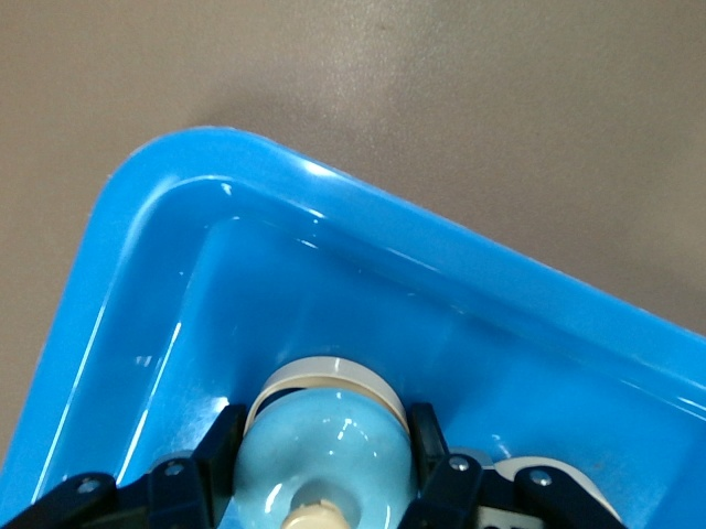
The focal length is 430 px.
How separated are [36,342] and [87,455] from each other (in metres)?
0.049

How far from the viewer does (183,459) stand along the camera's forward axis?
116 millimetres

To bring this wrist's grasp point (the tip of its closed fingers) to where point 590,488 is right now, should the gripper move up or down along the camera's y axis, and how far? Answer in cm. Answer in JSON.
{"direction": "down", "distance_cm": 2.2}

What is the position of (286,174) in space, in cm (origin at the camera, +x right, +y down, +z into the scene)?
(-1.9, -2.5, 11.5)

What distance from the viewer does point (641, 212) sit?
0.483 ft

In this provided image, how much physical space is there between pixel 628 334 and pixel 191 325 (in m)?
0.139

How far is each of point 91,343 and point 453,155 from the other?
0.126m

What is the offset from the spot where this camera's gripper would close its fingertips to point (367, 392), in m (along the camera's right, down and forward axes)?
(0.015, -0.019, -0.027)

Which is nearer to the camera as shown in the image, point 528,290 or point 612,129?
point 528,290

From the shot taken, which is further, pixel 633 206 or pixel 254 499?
pixel 633 206

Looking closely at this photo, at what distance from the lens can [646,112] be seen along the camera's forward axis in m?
0.142

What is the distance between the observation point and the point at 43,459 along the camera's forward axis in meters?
0.123

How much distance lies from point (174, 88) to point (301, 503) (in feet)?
0.439

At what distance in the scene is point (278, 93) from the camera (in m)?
0.142

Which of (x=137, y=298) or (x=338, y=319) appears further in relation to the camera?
(x=338, y=319)

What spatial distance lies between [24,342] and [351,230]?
13.1cm

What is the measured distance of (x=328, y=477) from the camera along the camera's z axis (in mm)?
114

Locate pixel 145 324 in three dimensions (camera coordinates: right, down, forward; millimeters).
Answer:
(-66, 18, 134)

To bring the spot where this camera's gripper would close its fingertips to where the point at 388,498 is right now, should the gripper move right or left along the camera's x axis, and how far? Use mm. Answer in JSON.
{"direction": "right", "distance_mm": 20}

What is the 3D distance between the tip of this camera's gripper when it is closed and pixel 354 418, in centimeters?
4.7

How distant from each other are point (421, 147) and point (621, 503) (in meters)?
0.153

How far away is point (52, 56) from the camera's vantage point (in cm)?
14.0

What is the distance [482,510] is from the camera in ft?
0.335

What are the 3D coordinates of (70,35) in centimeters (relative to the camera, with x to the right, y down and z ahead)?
(-9.4, -7.6, 13.9)

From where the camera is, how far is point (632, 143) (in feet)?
0.471
